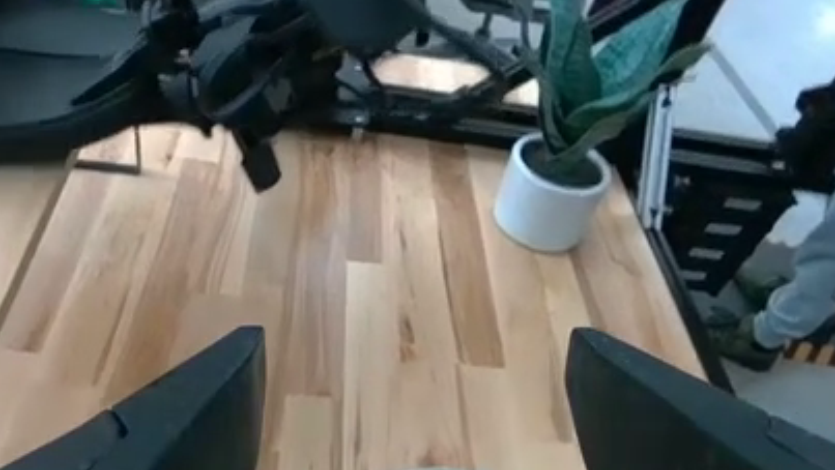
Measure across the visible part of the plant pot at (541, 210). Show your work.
True size: about 8.8 cm
Opposite edges: (504, 180), (594, 210)
Apparent size = sqrt((594 - 504)^2 + (210 - 180)^2) = 95 px
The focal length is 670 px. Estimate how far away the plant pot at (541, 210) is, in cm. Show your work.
Depth = focal length * true size / apparent size = 670 * 8.8 / 95 = 62.1 cm
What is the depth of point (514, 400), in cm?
52.7
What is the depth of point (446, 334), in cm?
56.4
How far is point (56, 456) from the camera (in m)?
0.063
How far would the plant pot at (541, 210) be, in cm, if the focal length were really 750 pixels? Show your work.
Depth = focal length * true size / apparent size = 750 * 8.8 / 95 = 69.5 cm
